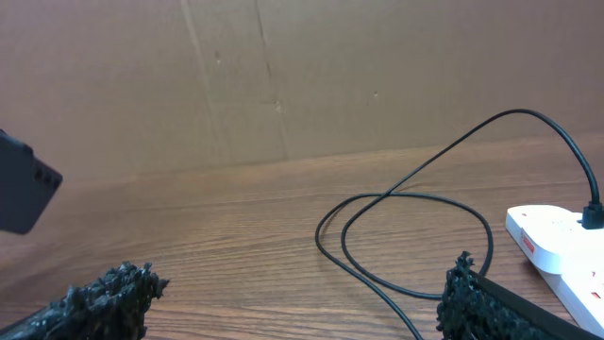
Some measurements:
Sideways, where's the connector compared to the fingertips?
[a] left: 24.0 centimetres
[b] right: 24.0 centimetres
b
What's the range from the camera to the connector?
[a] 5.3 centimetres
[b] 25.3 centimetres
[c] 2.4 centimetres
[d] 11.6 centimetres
b
